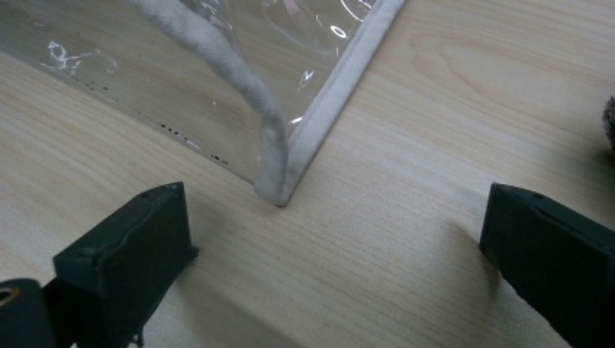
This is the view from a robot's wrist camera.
Query: Need the closer of the surface at (195, 332) and the surface at (195, 21) to the camera.
Result: That's the surface at (195, 21).
Query: Tell me how far into the scene the surface at (496, 180) sits, measured from the camera. Report lengths in mm.
Result: Somewhere near 109 mm.
Query: I'm checking: the surface at (511, 25) further than 330 mm from the camera? (Y/N)
Result: N
Query: How far does the surface at (511, 83) lie from the point of view of this shot (mm)?
Result: It's roughly 130 mm from the lens.
Query: Say the depth of the surface at (57, 65). Report lengths in mm.
Result: Close to 135 mm.
Query: Checking: how far is the surface at (476, 141) from my camera right now (mm)?
Result: Maybe 117 mm.
